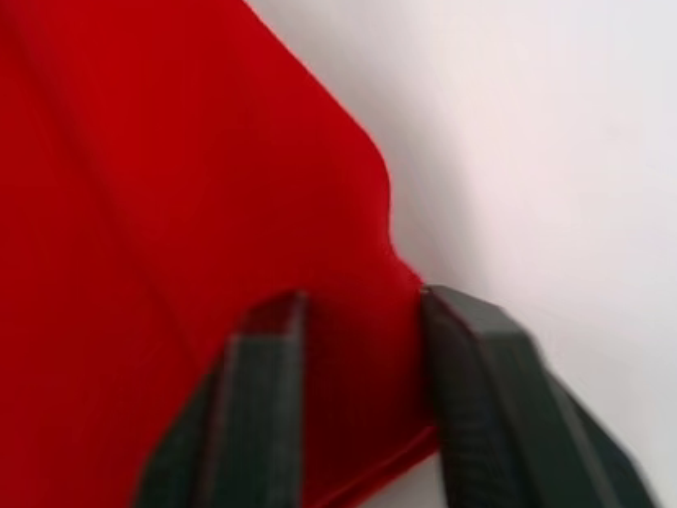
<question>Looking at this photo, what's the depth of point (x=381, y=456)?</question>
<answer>Depth: 8.9 centimetres.</answer>
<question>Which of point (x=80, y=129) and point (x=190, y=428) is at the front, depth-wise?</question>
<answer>Point (x=190, y=428) is the nearer one.</answer>
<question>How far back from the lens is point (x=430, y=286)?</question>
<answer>Maybe 9.7 centimetres.</answer>
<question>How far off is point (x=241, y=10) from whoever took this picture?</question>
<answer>Estimated at 12.0 centimetres.</answer>
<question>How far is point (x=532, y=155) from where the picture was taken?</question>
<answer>It's 11.2 centimetres away.</answer>
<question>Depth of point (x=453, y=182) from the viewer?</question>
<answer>It's 11.1 centimetres away.</answer>
